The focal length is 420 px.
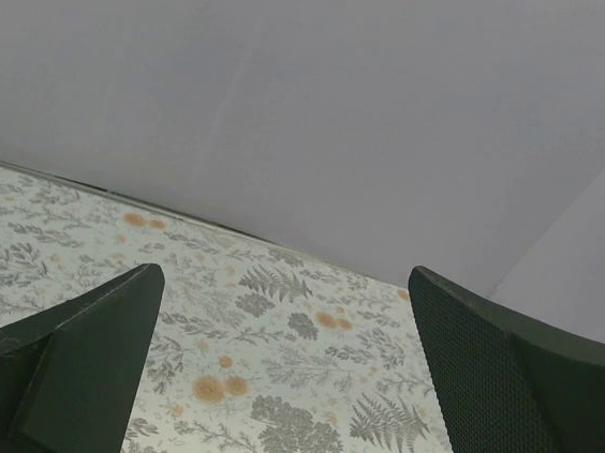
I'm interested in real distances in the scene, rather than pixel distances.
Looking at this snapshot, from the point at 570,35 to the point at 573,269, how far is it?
49.4 cm

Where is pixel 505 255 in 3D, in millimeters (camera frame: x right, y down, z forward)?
(510, 73, 1072)

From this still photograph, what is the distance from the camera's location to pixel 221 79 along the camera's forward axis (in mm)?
729

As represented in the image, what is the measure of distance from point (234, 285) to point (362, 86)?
0.430 metres

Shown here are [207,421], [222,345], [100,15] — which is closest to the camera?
[207,421]

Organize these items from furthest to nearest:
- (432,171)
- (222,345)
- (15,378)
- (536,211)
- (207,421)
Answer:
(536,211)
(432,171)
(222,345)
(207,421)
(15,378)

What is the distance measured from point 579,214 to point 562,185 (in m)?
0.077

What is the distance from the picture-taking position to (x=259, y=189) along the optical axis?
2.814 ft

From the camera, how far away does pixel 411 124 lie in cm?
83.7

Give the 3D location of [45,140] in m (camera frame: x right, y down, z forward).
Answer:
(-0.456, -0.152, 0.722)

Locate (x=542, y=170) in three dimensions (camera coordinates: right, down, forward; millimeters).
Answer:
(534, -125, 951)

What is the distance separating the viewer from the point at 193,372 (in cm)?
53.5

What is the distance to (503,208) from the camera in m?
0.988

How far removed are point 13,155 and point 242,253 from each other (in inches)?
17.60

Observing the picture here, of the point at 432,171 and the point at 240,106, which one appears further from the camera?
the point at 432,171

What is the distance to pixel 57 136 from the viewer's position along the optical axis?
722 millimetres

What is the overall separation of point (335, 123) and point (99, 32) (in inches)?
17.01

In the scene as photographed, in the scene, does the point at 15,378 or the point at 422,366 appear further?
the point at 422,366

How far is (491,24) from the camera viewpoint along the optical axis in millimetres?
756

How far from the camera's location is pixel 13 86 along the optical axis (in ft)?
2.171

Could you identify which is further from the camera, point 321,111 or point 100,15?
point 321,111

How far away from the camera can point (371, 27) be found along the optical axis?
28.57 inches

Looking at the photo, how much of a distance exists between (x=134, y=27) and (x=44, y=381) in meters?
0.711
